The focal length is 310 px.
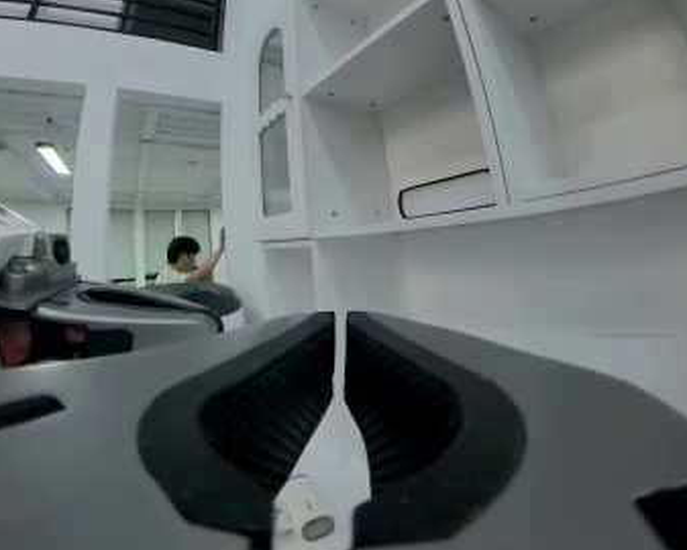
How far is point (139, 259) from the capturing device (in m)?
5.506

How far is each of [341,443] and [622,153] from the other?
77.4cm

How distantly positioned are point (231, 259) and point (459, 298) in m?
1.609

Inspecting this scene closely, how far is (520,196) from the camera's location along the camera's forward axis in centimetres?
29.7

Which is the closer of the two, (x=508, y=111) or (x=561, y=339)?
(x=508, y=111)

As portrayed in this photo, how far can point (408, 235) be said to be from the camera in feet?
2.486

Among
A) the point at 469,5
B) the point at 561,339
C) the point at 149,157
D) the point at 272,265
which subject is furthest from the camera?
the point at 149,157

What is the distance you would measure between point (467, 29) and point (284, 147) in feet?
1.681

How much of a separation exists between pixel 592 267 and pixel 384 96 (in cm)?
56.4

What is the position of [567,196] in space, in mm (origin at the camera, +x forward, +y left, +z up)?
(259, -222, 63)

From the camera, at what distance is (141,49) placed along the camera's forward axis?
156.4 cm

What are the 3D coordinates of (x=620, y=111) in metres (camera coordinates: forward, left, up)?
(0.330, -0.437, 0.216)

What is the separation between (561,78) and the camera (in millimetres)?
380

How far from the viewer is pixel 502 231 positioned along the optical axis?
562 millimetres

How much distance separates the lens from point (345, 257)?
68.6 centimetres

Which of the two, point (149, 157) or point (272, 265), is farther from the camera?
point (149, 157)

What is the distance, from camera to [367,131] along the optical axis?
0.710m

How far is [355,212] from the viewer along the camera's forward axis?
0.698m

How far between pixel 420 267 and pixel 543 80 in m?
0.488

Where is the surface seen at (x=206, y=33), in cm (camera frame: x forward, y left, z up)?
(197.3, 124.0, 199.2)

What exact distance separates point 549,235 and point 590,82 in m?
0.274

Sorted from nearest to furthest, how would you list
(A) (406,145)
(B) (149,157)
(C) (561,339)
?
(C) (561,339) < (A) (406,145) < (B) (149,157)

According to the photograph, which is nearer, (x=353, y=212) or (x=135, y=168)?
(x=353, y=212)
